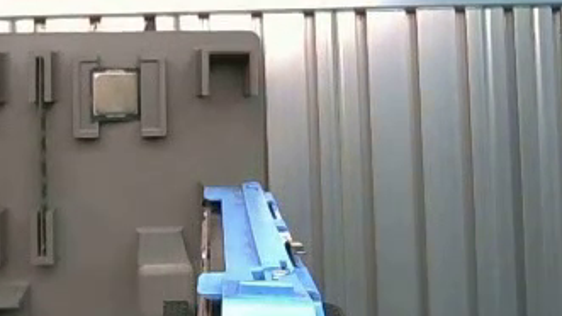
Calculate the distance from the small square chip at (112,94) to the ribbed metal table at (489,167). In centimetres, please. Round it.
About 29 centimeters.
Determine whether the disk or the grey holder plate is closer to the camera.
The disk.
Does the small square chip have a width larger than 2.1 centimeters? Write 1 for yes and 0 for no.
1
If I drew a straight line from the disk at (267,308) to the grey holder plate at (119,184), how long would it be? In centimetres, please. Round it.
About 37 centimeters.
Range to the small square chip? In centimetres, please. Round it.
About 47 centimeters.
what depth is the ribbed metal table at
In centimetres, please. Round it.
About 52 centimeters.
